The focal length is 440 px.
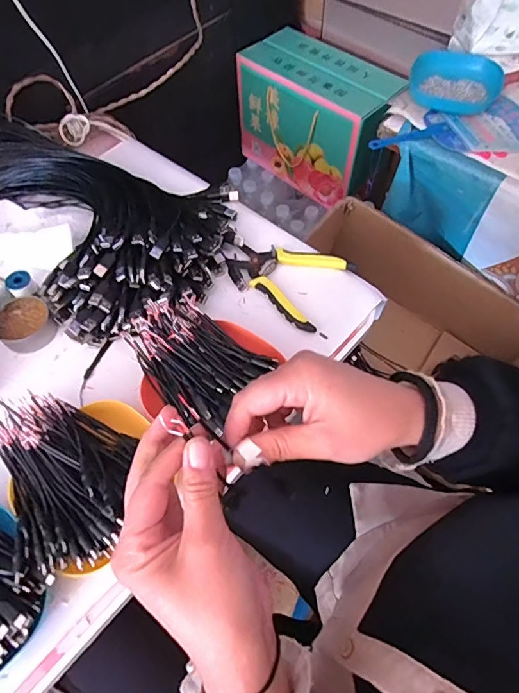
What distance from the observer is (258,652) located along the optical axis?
22.6 centimetres

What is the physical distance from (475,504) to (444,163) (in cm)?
52.7

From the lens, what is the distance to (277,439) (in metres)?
0.277

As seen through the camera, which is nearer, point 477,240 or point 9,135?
point 9,135

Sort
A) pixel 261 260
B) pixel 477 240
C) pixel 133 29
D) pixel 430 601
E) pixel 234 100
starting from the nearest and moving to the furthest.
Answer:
pixel 430 601 < pixel 261 260 < pixel 477 240 < pixel 133 29 < pixel 234 100

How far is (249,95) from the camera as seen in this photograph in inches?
37.56

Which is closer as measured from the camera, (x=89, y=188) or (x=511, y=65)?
(x=89, y=188)

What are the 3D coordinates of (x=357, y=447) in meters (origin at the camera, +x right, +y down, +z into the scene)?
(0.060, 0.062, 0.271)

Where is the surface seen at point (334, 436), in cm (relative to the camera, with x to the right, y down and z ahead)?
(4.6, 5.5, 27.0)

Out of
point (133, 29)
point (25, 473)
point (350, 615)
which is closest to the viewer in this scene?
point (350, 615)

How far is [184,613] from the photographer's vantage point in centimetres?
22.6

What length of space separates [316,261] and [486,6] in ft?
1.636

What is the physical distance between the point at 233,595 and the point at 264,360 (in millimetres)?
249

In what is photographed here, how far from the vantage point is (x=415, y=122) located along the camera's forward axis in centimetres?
66.2

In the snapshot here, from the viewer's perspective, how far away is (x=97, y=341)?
50.6 cm

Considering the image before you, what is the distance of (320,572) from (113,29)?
102.4 cm

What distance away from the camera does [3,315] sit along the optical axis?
515mm

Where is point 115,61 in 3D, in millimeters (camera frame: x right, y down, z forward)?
(-297, -589, 906)

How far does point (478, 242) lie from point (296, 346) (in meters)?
0.399

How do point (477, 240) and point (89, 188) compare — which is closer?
point (89, 188)

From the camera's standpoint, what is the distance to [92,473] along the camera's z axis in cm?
38.6

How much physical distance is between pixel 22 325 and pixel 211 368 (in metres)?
0.251

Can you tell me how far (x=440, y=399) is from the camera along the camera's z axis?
29.0 cm
